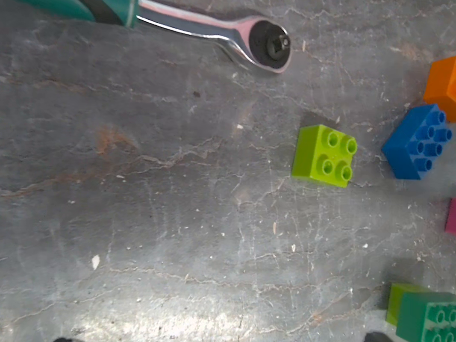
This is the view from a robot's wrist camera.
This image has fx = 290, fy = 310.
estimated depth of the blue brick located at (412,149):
8.4 in
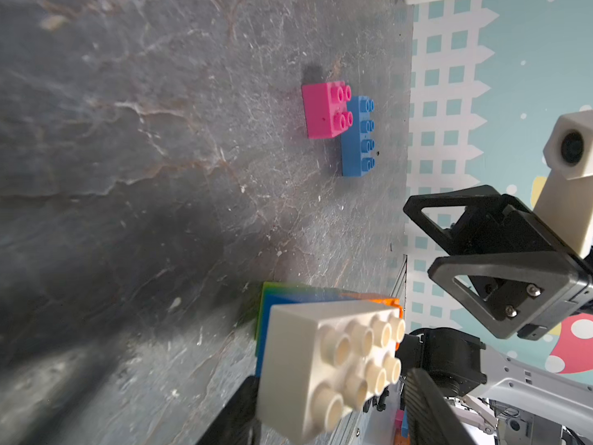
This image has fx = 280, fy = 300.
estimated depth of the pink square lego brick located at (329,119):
7.3 in
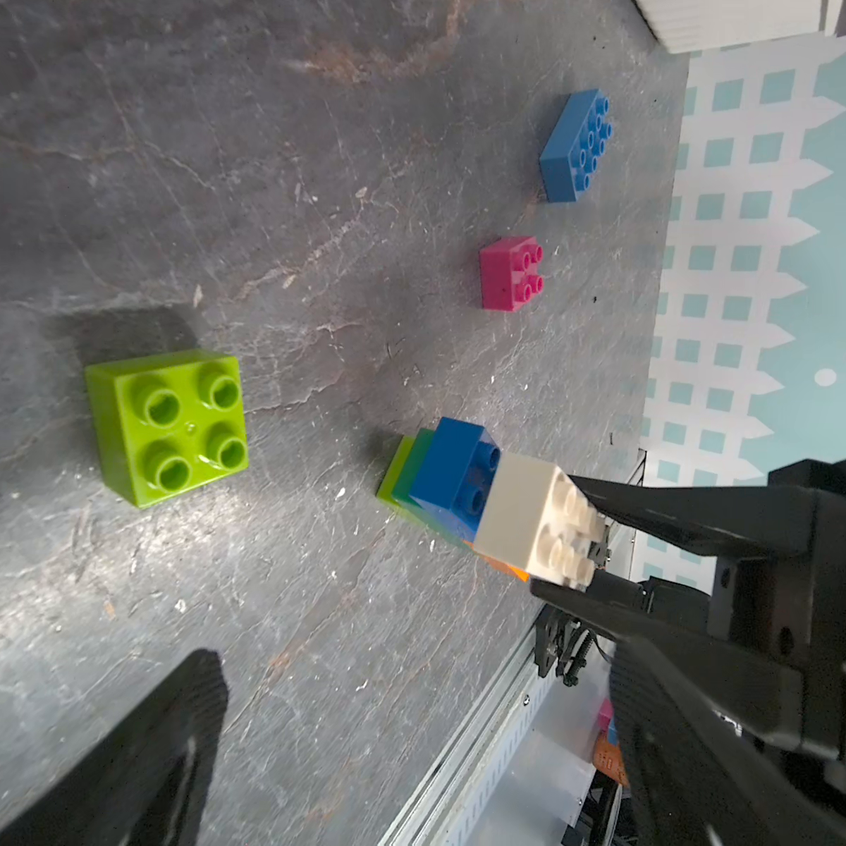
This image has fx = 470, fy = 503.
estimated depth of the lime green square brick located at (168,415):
4.6 in
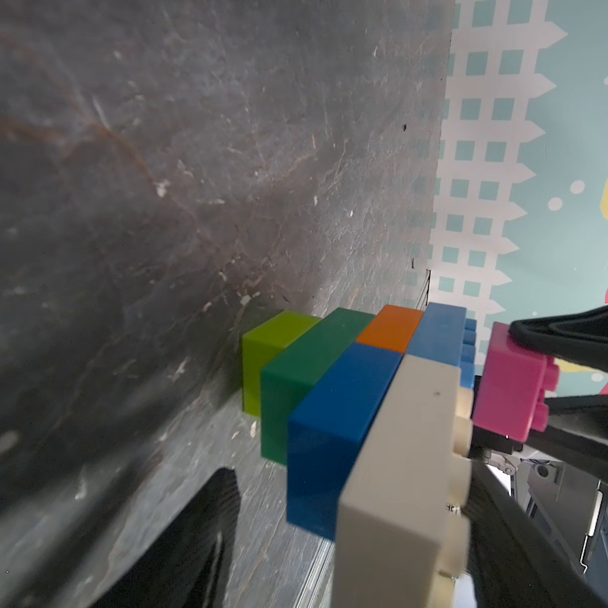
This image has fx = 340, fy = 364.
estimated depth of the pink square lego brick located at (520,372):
5.3 in
